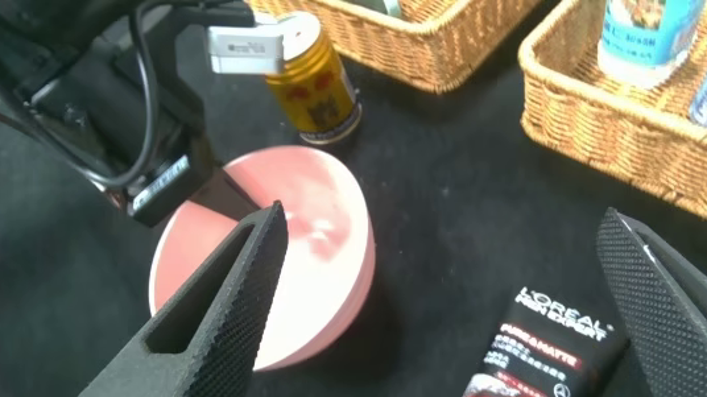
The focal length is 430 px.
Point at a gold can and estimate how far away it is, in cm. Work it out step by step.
Location: (311, 87)
Edges: (278, 95), (340, 61)
Size in pixels = sqrt((340 - 278)^2 + (95 - 61)^2) = 71 px
Actual size: about 5.9 cm
Depth = focal length * actual size / size in pixels = 430 * 5.9 / 71 = 35.7 cm
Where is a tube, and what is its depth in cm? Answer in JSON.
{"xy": [554, 350], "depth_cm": 24.2}
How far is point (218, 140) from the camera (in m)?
0.445
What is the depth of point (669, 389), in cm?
8.8
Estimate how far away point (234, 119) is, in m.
0.456
